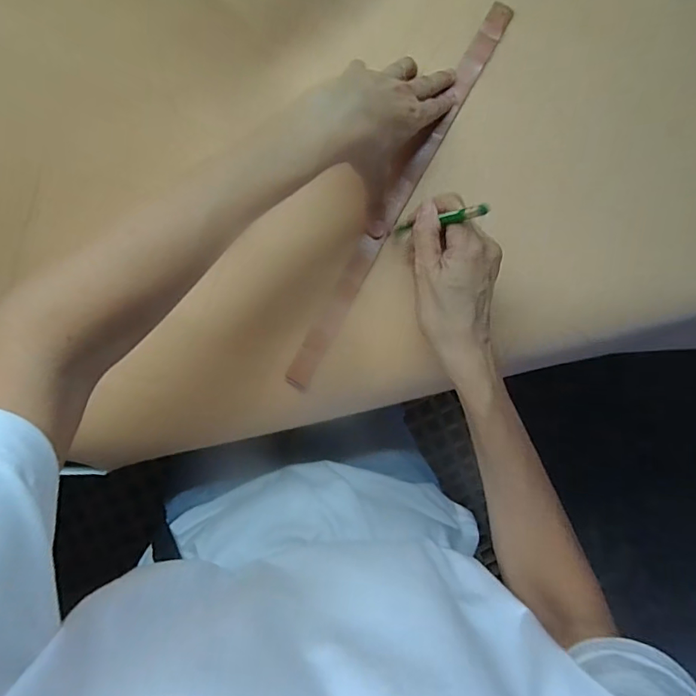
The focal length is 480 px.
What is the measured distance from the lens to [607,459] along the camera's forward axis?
1.334 m

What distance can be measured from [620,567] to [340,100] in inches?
58.95

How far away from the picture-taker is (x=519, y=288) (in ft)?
1.759

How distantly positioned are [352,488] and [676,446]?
1282 millimetres

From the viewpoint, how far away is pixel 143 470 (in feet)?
3.499

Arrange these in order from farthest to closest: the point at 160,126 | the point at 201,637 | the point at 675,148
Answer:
the point at 675,148, the point at 160,126, the point at 201,637

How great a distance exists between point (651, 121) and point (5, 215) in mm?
551

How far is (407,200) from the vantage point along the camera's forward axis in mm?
408

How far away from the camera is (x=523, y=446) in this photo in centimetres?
33.7

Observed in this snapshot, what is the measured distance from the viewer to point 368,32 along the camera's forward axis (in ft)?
1.328

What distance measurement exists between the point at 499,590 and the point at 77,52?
477 mm

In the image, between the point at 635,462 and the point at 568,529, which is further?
the point at 635,462

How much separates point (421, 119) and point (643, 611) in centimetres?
152.3

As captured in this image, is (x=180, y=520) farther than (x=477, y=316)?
Yes

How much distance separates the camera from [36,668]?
186 millimetres

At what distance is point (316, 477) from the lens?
0.471 m

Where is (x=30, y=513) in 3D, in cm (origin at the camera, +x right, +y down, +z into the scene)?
(-12.6, 6.6, 19.1)

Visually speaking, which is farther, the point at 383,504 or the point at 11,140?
the point at 383,504

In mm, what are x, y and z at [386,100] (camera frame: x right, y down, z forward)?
(26, -167, 320)

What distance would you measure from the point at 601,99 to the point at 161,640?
1.772 feet

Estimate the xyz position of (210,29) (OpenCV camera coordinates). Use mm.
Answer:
(-104, -243, 360)

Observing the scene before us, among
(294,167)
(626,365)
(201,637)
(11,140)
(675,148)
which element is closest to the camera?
(201,637)

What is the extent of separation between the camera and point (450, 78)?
0.402 m
